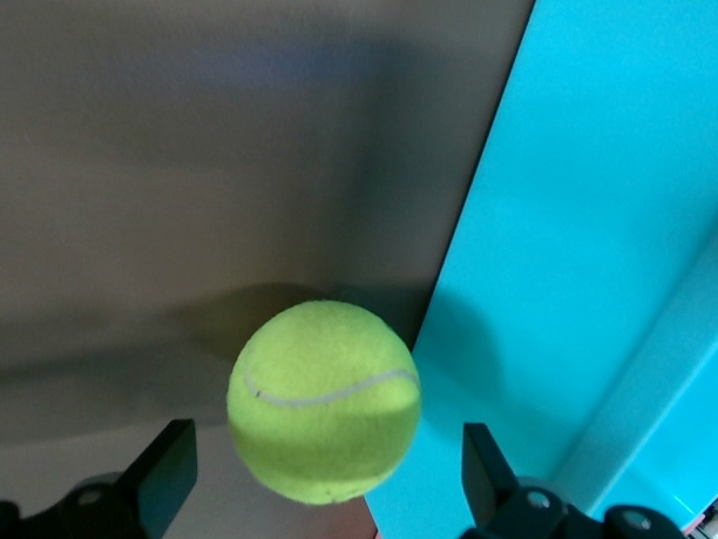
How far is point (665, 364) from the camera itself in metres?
0.118

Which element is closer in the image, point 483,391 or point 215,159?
point 215,159

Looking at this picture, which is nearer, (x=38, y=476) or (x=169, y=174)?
(x=169, y=174)

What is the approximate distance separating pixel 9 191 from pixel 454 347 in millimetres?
159

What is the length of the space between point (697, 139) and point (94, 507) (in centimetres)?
16.8

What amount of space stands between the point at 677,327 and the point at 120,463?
0.195 meters

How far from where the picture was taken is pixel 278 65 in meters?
0.130

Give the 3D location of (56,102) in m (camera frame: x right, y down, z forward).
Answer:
(-0.073, -0.040, 0.110)

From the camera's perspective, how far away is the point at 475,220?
0.182 meters

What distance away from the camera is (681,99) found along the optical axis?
11.4 cm

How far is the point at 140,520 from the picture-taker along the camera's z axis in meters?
0.113

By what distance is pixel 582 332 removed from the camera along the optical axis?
5.49 inches

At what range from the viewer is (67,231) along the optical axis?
0.411 ft

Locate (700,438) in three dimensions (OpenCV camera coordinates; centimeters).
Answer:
(24.1, 11.9, 31.5)

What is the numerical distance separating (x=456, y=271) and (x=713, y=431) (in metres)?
0.259

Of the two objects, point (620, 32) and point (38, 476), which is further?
point (38, 476)

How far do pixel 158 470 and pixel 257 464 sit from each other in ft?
0.104

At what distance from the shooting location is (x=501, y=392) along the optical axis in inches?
6.65

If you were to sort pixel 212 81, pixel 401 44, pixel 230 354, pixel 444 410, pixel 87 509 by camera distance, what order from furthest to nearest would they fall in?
pixel 444 410
pixel 230 354
pixel 401 44
pixel 212 81
pixel 87 509

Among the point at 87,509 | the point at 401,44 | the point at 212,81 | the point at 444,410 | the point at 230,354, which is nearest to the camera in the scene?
the point at 87,509

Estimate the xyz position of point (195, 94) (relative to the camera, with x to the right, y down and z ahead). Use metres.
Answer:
(-0.045, -0.048, 0.124)

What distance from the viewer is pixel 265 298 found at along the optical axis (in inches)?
6.70

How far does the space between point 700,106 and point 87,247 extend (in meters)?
0.167
